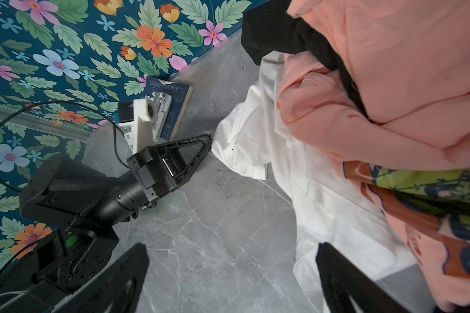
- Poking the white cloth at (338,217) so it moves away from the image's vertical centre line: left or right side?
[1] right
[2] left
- [2]
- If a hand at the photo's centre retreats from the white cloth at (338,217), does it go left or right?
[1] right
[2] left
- [2]
